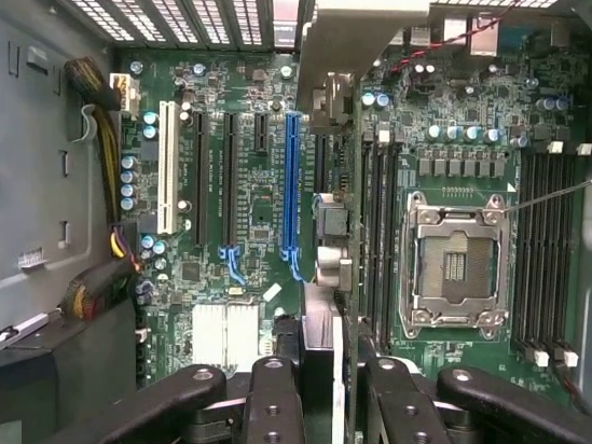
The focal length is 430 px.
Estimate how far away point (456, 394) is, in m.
0.096
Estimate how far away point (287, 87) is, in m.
0.288
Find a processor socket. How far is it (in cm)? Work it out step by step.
Position in the image: (454, 247)
Endpoints: (452, 327), (455, 207)
Apparent size = √((455 - 452)² + (327 - 207)²) = 120 px
Real size ≈ 8.3 cm
Distance from the camera = focal length · real size / apparent size = 430 · 8.3 / 120 = 29.7 cm
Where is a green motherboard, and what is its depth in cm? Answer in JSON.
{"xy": [517, 93], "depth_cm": 29.3}
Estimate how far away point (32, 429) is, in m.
0.169
